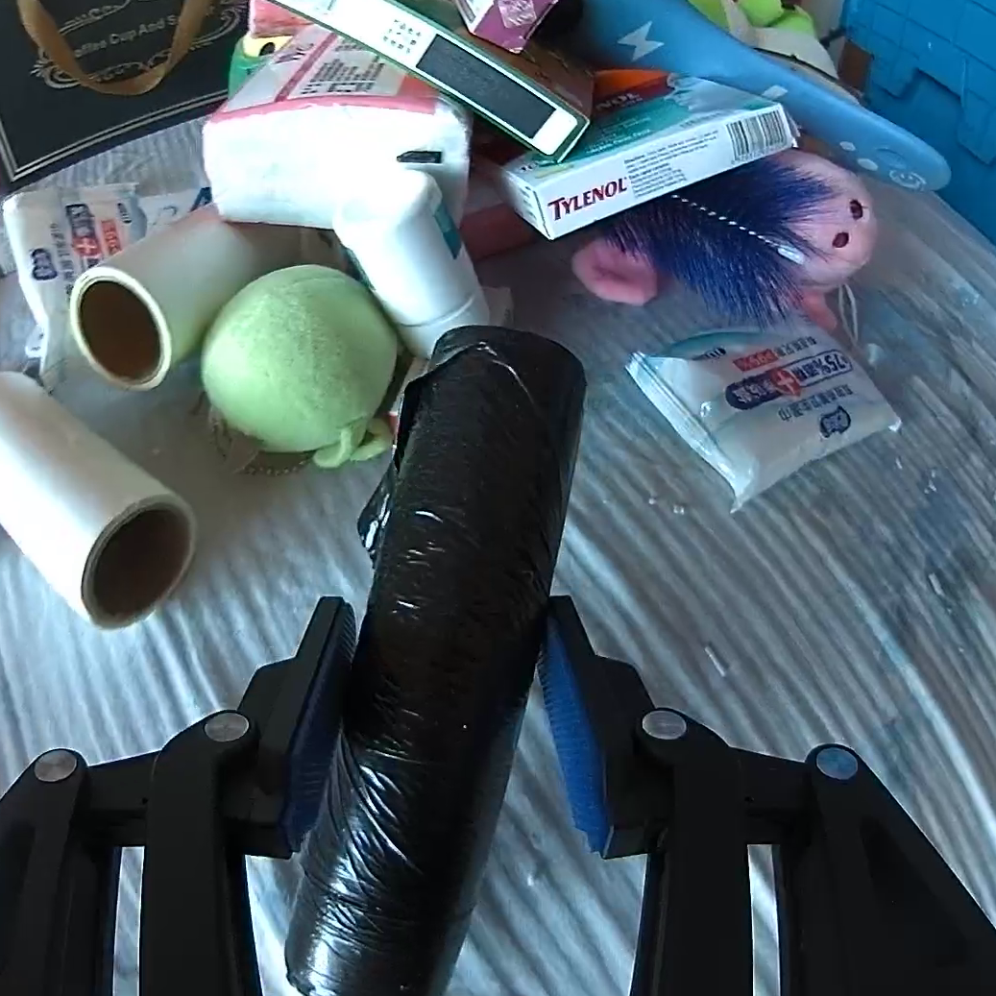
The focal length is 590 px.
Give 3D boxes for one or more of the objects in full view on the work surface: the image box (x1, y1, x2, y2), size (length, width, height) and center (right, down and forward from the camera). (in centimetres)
- green plush ball: [201, 265, 398, 467], [6.1, 4.9, 5.1], [-6.4, -3.8, 18.4] cm

